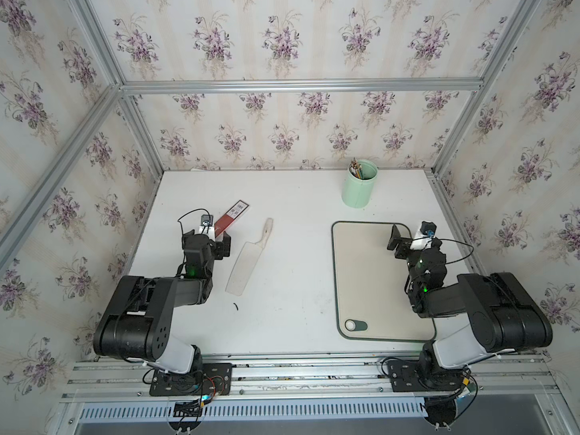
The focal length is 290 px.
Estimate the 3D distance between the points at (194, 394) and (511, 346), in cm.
68.6
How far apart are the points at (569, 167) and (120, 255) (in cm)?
133.1
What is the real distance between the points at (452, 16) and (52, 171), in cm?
113.5
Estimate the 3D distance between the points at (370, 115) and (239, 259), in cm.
70.8
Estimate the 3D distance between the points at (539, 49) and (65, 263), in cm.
138.6
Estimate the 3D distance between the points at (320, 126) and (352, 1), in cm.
41.8
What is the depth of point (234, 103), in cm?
104.7
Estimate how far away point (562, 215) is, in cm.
74.8
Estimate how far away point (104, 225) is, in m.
0.910
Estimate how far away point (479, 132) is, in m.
1.037
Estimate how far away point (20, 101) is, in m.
0.630
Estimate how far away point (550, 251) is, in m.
0.777
